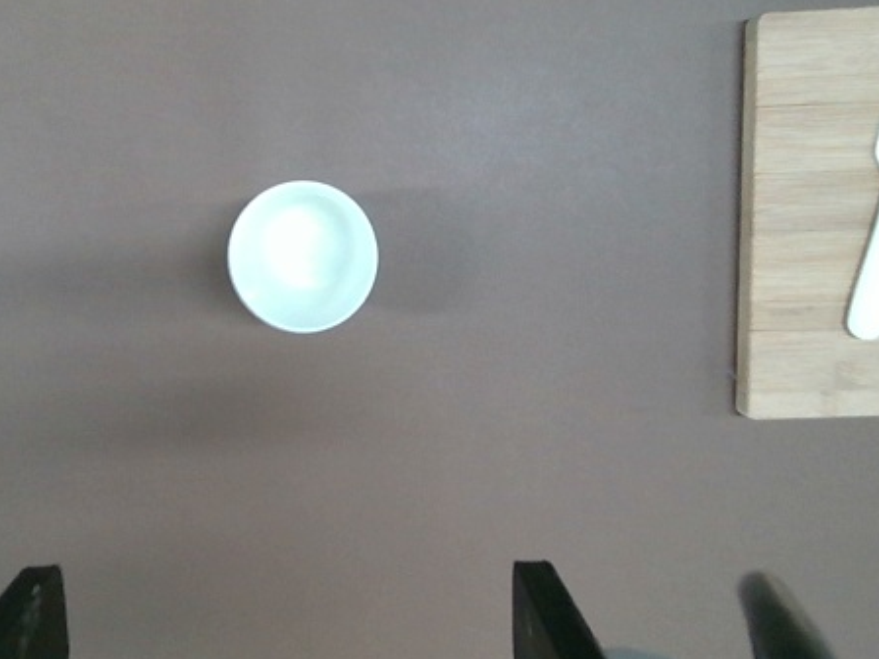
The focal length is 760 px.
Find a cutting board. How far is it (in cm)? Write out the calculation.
Position in the image: (825, 69)
Edges: (848, 10), (848, 414)
Size in the image = 414 − 10 = 404 px
Real size ≈ 23.6 cm
Distance = focal length × real size / size in the image = 760 × 23.6 / 404 = 44.4 cm
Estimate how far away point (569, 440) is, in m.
0.476
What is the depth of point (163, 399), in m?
0.481
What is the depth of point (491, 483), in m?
0.481
